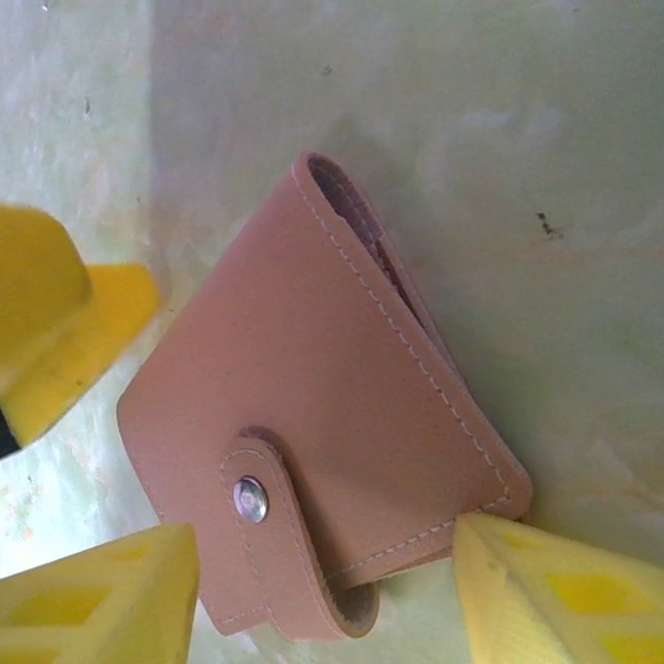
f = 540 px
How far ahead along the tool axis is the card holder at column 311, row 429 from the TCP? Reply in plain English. 1.8 cm from the fingertips.
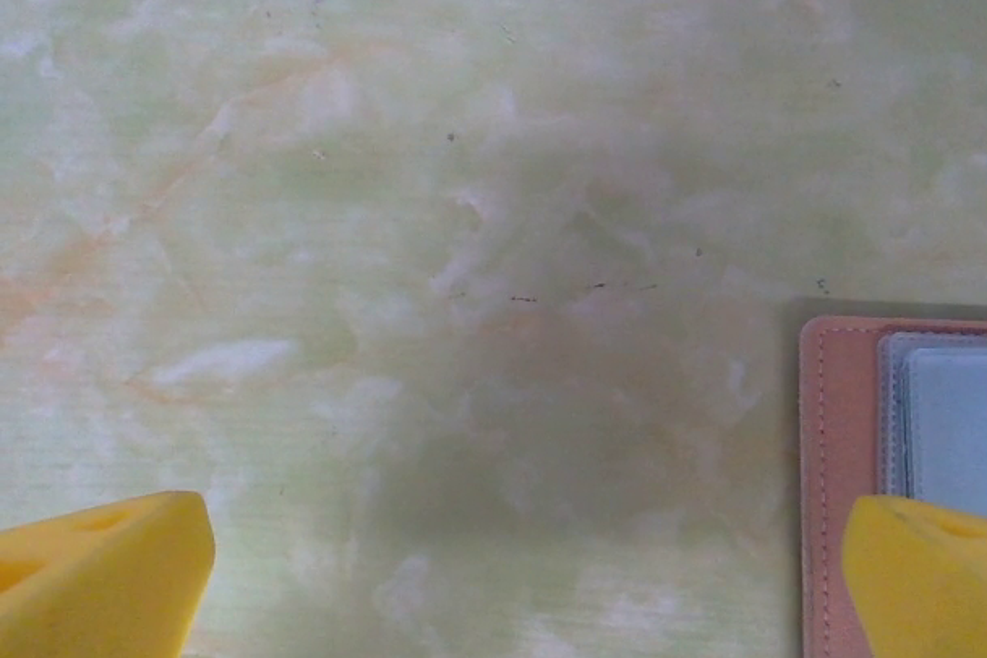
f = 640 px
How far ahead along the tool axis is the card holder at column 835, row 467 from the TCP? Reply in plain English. 3.2 cm from the fingertips.
